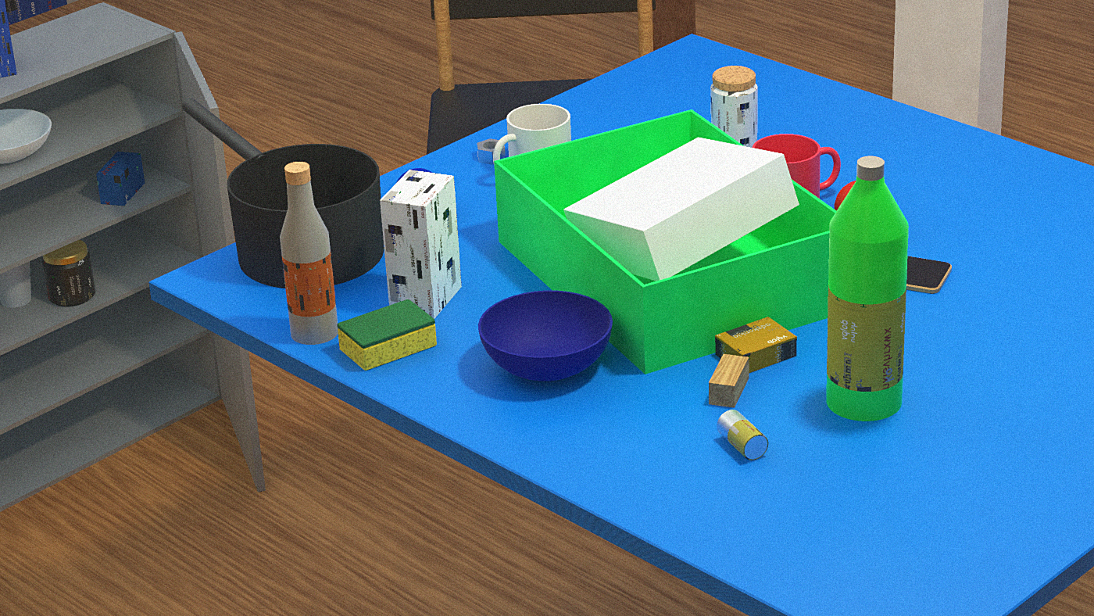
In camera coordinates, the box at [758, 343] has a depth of 9 ft.
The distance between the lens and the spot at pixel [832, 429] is 9 ft.
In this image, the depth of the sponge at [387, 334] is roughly 9 ft.
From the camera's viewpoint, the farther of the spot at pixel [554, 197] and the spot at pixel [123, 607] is the spot at pixel [123, 607].
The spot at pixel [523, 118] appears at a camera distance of 11 ft.
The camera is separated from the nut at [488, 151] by 11 ft.
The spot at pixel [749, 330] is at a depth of 9 ft.
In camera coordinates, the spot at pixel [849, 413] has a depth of 9 ft.
